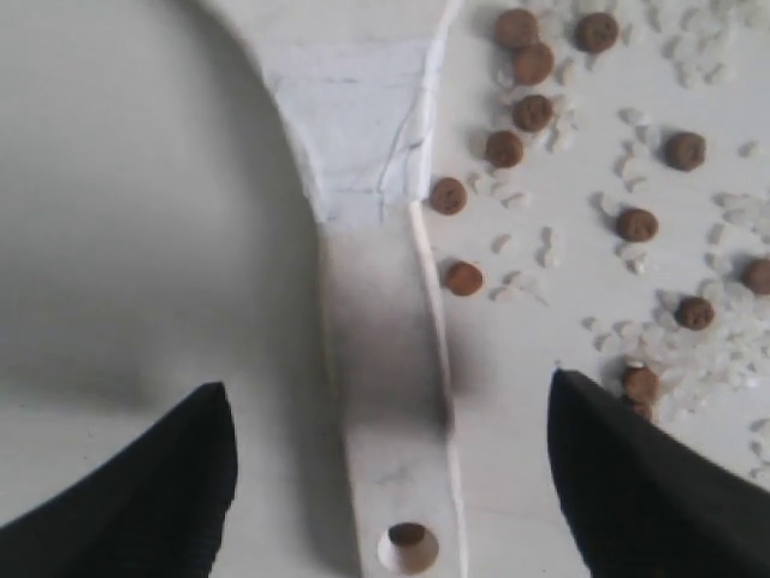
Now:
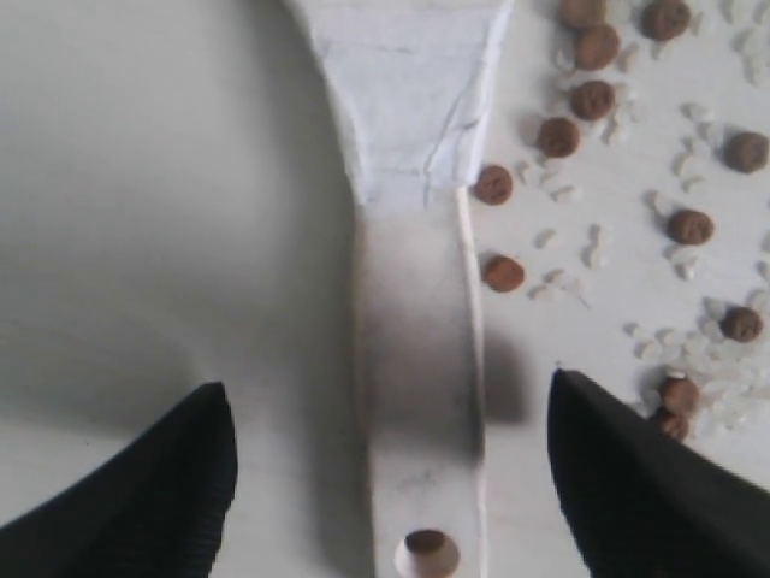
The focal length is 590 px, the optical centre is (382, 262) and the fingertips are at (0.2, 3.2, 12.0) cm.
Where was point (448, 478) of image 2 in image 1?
[422, 473]
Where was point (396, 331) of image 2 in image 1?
[364, 337]
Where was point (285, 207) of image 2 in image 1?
[253, 226]
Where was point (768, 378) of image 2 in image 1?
[723, 363]
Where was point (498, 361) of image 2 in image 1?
[464, 361]
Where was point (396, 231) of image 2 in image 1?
[356, 245]
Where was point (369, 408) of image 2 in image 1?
[343, 410]
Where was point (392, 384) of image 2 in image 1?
[364, 386]
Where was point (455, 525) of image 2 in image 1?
[433, 517]
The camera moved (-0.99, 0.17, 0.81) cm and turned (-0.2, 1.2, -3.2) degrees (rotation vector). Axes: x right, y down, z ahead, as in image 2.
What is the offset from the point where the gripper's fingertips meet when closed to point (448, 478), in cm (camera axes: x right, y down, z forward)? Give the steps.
Same point in image 1: (422, 473)
Lens distortion: small
With the camera's turn undone = (422, 473) rotated by (0.2, -1.2, 3.2) degrees = (398, 472)
Disparity in x = 398 - 448 = -50 px
Pixels from centre = 398 - 382 = 16 px
Depth = (focal length * move right - pixels from centre * move ahead) / disparity = (590 * (-0.99) - 16 * 0.81) / (-50) = (-584.1 - 12.96) / (-50) = -597.06 / (-50) = 11.9 cm
Right of the camera = (x - centre x) * depth / focal length = (448 - 382) * 11.9 / 590 = 1.3 cm
Down from the camera = (y - centre y) * depth / focal length = (478 - 262) * 11.9 / 590 = 4.4 cm
Offset = (right, down, depth) - fingertips = (1.3, 4.4, 11.9) - (0.2, 3.2, 12.0) = (1.1, 1.2, -0.1) cm
Between the fingers? maybe
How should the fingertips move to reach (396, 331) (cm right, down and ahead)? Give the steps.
Same point in image 1: (364, 337)
Lens distortion: small
With the camera's turn undone = (364, 337) rotated by (0.2, -1.2, 3.2) degrees = (348, 334)
Disparity in x = 348 - 396 = -48 px
Pixels from centre = 348 - 382 = -34 px
Depth = (focal length * move right - pixels from centre * move ahead) / disparity = (590 * (-0.99) - (-34) * 0.81) / (-48) = (-584.1 - (-27.54)) / (-48) = -556.56 / (-48) = 11.6 cm
Right of the camera = (x - centre x) * depth / focal length = (396 - 382) * 11.6 / 590 = 0.3 cm
Down from the camera = (y - centre y) * depth / focal length = (331 - 262) * 11.6 / 590 = 1.4 cm
Offset = (right, down, depth) - fingertips = (0.3, 1.4, 11.6) - (0.2, 3.2, 12.0) = (0.1, -1.8, -0.4) cm
Between the fingers? no
